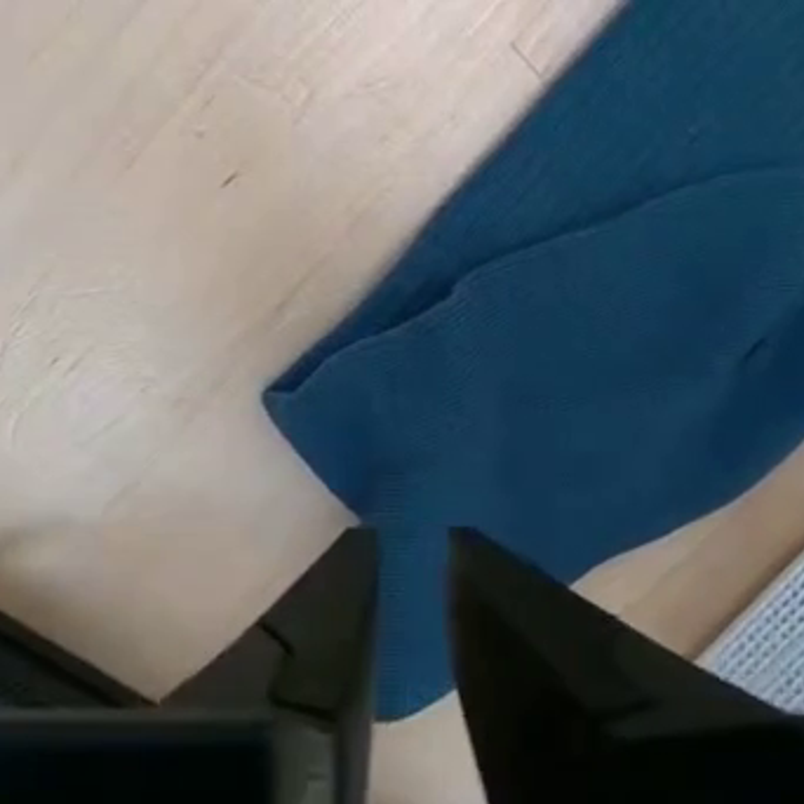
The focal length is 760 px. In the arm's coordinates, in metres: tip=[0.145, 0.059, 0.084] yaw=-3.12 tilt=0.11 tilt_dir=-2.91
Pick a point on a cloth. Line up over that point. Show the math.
Cloth: pixel (598, 351)
Where the gripper would land: (337, 387)
Error right in the image ≈ 0.064 m
Error up in the image ≈ 0.010 m
Image right, in the arm's axes = (cos(yaw), sin(yaw)) = (cos(-3.12), sin(-3.12)) = (-1.000, -0.022)
Image up, in the arm's axes = (-sin(yaw), cos(yaw)) = (0.022, -1.000)
Move = error right × image right + error up × image up = 0.064 × (-1.000, -0.022) + 0.010 × (0.022, -1.000) = (-0.064, -0.011) m
Goal = tip + move = (0.145, 0.059) + (-0.064, -0.011) = (0.081, 0.048) m
Distance to move = √((-0.064)² + (-0.011)²) = 0.065 m
Lined up before moving (within 0.02 m)? 0.065 ≥ 0.02, so no
